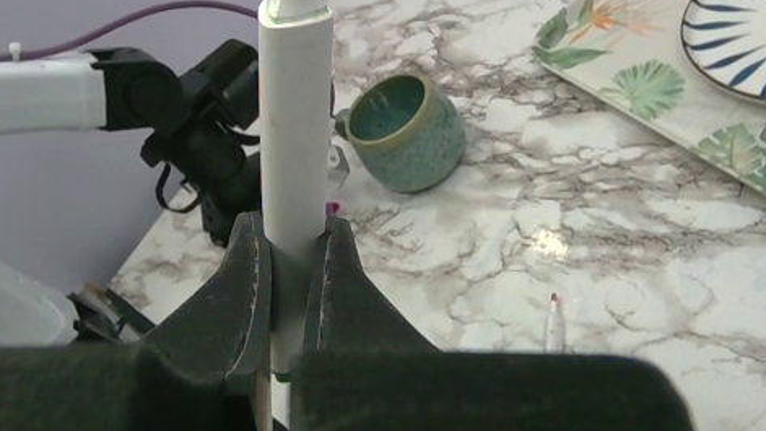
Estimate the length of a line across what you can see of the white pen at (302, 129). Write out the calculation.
True size ~ 1.2 cm
Edges: (261, 129), (329, 129)
Size in pixels = 329 - 261 = 68 px
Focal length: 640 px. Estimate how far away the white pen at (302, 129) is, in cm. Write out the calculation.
Depth = focal length * true size / size in pixels = 640 * 1.2 / 68 = 11.3 cm
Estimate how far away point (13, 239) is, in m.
0.823
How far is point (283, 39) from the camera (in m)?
0.100
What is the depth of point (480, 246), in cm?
55.4
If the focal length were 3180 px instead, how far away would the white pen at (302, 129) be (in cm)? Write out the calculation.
Depth = focal length * true size / size in pixels = 3180 * 1.2 / 68 = 56.1 cm
